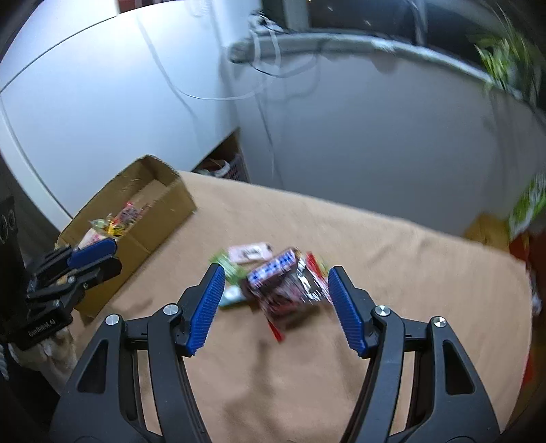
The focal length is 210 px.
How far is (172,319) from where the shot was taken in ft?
0.220

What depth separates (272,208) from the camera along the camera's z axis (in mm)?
283

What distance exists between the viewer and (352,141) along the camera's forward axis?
0.584m

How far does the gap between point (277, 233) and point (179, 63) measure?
0.525 m

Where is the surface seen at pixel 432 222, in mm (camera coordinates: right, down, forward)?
(596, 27, 627)

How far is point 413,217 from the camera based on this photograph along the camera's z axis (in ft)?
2.167

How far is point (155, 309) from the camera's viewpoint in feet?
0.680

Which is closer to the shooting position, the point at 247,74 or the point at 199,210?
the point at 199,210

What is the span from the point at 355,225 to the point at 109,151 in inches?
19.67

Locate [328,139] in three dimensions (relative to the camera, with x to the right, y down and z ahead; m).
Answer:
(0.172, -0.239, 0.621)

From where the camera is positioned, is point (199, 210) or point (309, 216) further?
point (199, 210)

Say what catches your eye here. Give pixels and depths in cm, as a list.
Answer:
- box (170, 204): 25.5 cm
- dark wrappers (286, 279): 18.5 cm

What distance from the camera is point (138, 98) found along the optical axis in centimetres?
35.9

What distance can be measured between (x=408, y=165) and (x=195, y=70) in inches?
27.33

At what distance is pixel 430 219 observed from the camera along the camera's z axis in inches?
24.52

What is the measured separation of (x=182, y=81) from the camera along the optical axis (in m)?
0.449

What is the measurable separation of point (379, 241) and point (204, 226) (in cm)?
22.7

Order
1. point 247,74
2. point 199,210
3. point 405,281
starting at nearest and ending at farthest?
point 405,281 < point 199,210 < point 247,74
